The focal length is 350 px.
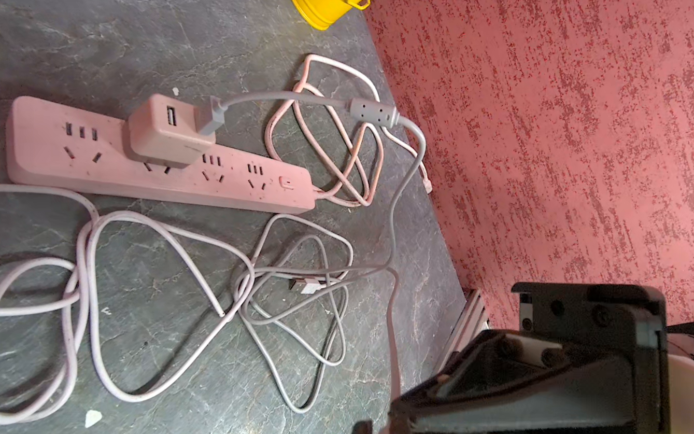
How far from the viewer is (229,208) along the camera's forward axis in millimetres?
328

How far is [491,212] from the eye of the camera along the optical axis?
2.354 feet

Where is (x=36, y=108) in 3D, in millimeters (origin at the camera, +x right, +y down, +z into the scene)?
(-177, -58, 223)

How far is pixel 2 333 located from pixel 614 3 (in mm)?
797

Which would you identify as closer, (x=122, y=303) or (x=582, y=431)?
(x=582, y=431)

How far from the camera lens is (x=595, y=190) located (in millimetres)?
607

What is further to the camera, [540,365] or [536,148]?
[536,148]

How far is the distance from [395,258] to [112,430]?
1.265 ft

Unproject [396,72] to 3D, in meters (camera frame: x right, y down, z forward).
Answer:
(0.110, -0.287, 0.762)

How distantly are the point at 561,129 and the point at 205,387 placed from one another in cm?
66.8

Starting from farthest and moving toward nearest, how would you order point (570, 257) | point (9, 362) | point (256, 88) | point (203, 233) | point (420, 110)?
point (420, 110) → point (570, 257) → point (256, 88) → point (203, 233) → point (9, 362)

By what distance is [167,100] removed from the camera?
235 millimetres

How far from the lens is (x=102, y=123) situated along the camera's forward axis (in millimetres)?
246

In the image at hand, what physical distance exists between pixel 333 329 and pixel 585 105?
56.5 cm

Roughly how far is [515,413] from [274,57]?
17.31 inches

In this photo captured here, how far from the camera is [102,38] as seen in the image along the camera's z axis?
0.961 ft

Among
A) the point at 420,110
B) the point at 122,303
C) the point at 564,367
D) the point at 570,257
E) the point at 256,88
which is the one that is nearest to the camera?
the point at 564,367

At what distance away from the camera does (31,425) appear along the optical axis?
200 mm

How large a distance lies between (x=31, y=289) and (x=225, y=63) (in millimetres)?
254

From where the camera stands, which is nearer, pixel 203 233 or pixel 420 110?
pixel 203 233

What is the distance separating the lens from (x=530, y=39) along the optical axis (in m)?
0.613

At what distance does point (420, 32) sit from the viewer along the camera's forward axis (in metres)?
0.716

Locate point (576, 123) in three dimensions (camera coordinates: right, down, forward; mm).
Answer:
(414, -156, 602)
